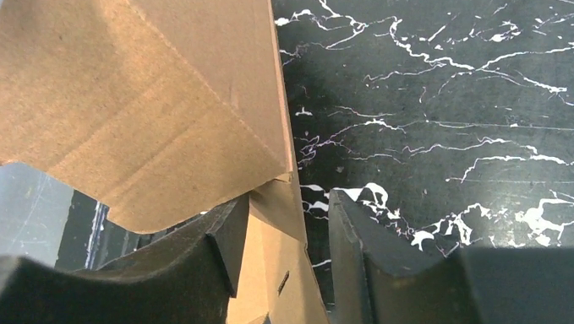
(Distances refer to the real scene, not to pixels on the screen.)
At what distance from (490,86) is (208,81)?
237 millimetres

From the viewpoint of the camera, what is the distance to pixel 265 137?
11.9 cm

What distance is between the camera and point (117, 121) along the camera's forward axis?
10.8cm

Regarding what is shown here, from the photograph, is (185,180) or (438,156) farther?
(438,156)

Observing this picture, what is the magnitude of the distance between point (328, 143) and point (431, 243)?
114mm

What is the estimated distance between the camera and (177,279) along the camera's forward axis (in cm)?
7.0

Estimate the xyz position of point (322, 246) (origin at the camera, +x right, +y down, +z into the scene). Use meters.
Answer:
(0.029, 0.068, 0.296)

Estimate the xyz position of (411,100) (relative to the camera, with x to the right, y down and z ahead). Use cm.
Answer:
(9.9, -4.9, 28.5)

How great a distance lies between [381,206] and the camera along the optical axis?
28.0 centimetres

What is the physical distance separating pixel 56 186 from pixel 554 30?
1.775ft

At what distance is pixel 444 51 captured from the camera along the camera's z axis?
0.280 metres

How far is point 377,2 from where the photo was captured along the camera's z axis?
315 millimetres

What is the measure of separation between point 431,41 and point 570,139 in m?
0.122

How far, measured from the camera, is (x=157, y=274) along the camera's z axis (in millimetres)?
65

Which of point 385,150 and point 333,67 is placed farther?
point 333,67

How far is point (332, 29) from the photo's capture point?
33.1 centimetres

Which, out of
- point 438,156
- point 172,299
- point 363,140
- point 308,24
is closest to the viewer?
point 172,299

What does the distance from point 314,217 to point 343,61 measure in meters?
0.138

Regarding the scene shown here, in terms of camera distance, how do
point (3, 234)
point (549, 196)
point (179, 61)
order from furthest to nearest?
point (3, 234)
point (549, 196)
point (179, 61)

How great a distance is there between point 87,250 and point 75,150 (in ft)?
1.166

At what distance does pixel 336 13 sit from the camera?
1.089 feet

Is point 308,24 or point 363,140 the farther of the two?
point 308,24

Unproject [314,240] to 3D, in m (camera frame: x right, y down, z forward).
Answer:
(0.022, 0.064, 0.300)
